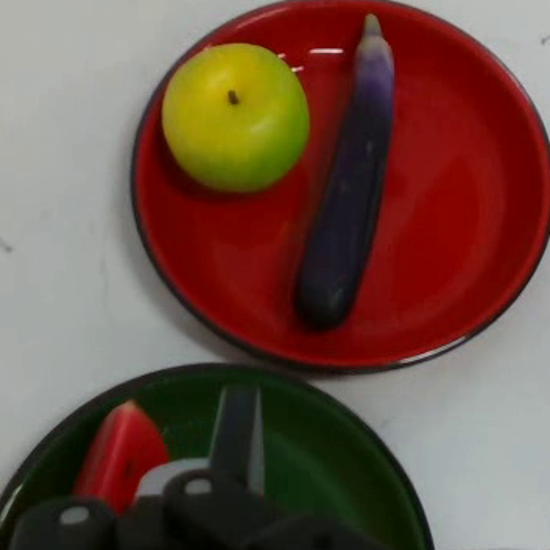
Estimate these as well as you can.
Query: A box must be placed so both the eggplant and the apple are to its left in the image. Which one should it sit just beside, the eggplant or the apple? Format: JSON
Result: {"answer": "the eggplant"}
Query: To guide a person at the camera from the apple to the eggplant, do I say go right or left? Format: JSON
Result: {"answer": "right"}
